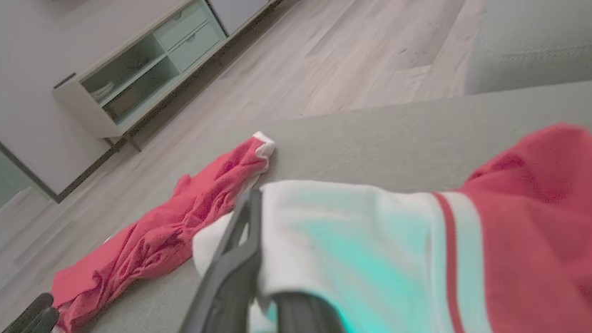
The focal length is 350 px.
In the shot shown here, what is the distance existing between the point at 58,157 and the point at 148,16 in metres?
1.068

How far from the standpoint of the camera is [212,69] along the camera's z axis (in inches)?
101.49

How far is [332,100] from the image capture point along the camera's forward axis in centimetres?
135.5

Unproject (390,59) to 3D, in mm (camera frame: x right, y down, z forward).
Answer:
(354, -406, 1379)

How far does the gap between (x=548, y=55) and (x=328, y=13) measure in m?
1.964

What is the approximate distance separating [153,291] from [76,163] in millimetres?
2013

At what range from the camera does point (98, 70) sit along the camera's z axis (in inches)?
69.54

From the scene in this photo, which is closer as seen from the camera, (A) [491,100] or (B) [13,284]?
(A) [491,100]

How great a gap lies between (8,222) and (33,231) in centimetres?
53.6

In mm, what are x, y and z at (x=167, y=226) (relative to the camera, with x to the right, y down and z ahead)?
(-138, 65, 367)

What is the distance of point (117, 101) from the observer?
6.356ft

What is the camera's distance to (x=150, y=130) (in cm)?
214.9

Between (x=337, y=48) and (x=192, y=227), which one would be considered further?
(x=337, y=48)

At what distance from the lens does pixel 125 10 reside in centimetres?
209.4

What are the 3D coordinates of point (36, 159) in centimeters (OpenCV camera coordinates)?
(-146.4, -4.1, 183.5)

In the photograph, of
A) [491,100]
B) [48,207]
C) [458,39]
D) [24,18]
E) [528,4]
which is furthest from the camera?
[48,207]

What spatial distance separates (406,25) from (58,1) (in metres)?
1.838

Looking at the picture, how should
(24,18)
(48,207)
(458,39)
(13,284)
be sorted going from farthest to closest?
1. (48,207)
2. (24,18)
3. (13,284)
4. (458,39)

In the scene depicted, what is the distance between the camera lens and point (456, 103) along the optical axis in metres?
0.372

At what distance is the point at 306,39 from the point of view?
80.95 inches

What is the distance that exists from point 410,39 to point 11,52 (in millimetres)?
1957

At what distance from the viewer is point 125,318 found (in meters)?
0.346

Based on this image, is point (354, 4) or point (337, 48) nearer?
point (337, 48)
